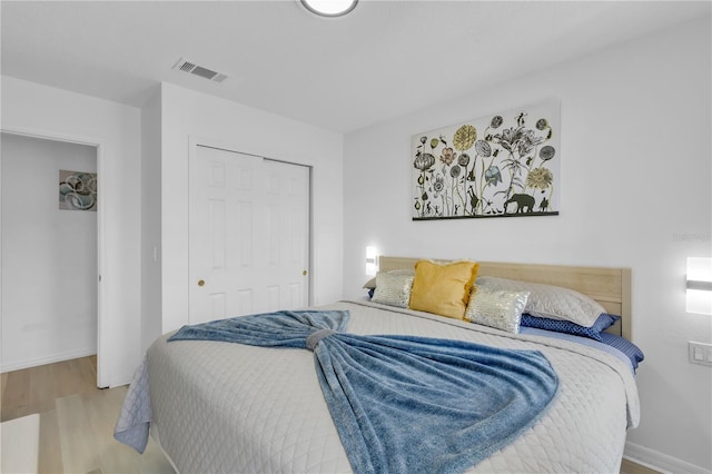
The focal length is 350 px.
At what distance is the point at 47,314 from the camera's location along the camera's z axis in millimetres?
3488

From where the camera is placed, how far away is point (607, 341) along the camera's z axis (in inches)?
76.4

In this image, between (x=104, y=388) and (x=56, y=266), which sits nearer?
(x=104, y=388)

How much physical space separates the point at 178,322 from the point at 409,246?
6.88 ft

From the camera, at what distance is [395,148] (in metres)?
3.46

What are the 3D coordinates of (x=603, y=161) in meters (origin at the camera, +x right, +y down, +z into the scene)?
(1.56, -0.47, 2.19)

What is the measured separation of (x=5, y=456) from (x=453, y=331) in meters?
2.69

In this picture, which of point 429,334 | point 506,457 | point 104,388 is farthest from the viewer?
point 104,388

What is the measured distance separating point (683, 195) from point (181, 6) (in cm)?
289

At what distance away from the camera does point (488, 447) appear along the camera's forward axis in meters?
0.92

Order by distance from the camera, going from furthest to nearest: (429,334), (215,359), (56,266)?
(56,266) > (429,334) > (215,359)

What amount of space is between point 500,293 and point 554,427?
3.80 ft

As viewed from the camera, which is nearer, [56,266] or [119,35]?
[119,35]

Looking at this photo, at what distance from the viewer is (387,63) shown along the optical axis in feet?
7.86

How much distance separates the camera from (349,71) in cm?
251

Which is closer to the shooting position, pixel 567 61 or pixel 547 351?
pixel 547 351

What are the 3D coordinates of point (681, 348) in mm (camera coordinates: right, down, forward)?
(1816, 624, 1936)

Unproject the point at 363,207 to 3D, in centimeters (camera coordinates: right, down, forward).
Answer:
(8, -32, 377)

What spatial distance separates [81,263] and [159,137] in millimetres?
1985

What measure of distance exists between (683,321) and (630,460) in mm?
882

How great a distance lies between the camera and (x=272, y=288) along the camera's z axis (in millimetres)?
3449

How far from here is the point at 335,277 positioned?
3.94 m

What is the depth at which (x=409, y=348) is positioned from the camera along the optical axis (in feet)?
5.13
